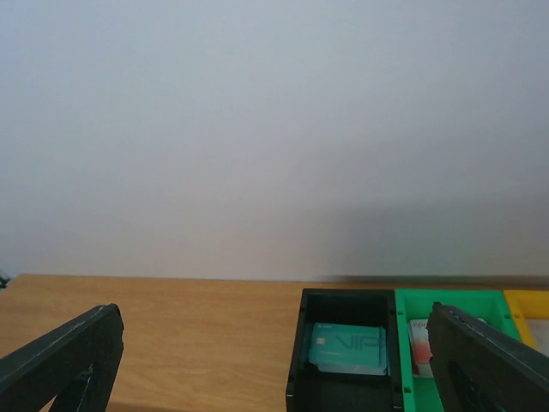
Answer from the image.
To tow the yellow bin located at (x=527, y=304) further from the centre of the photo, which side of it should the rope be tied to, right or left? -> Right
Is the yellow bin located at (x=527, y=304) closest to the left or right edge of the photo? -> Right
